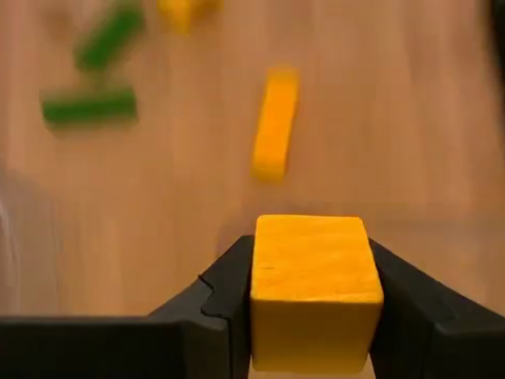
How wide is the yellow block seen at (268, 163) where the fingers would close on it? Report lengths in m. 0.03
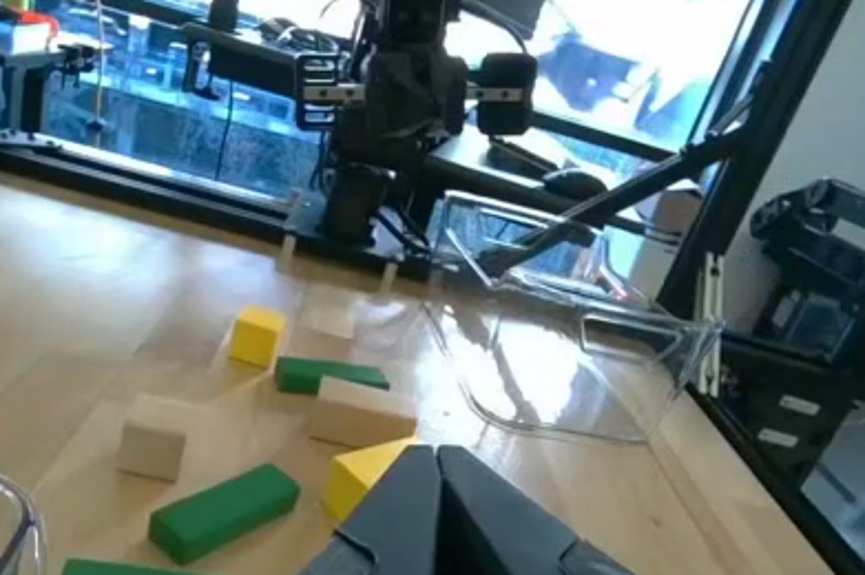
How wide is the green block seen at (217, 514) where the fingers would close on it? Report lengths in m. 0.03
